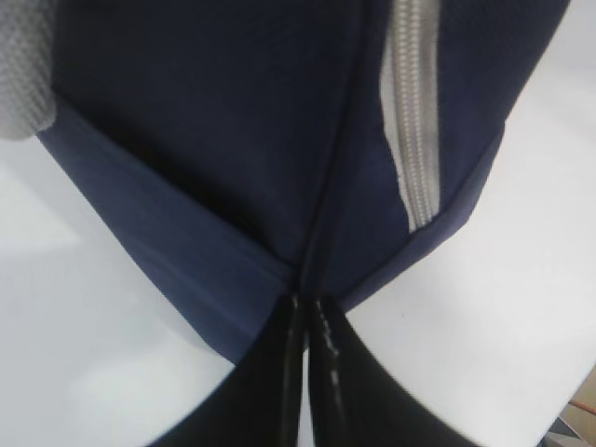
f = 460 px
Q: distance from camera to the spot at pixel [159, 361] in cm?
A: 23.9 cm.
Q: From where the camera is, is the spot at pixel [531, 258] the more distant one compared to the spot at pixel [65, 400]? True or false?
A: True.
Q: What distance is there between the spot at pixel [3, 368] and the spot at pixel [65, 400] in cm?
A: 3.6 cm.
Q: Which of the two, the spot at pixel [426, 379] or the spot at pixel [557, 87], is further from the camera?
A: The spot at pixel [557, 87].
Q: how about the spot at pixel [3, 368], is it farther than 50 cm from the camera
True or false?
A: False.
Q: In this photo, does the spot at pixel [32, 257] lie less than 10 cm from the point the shot was taken from? True or false?
A: False.
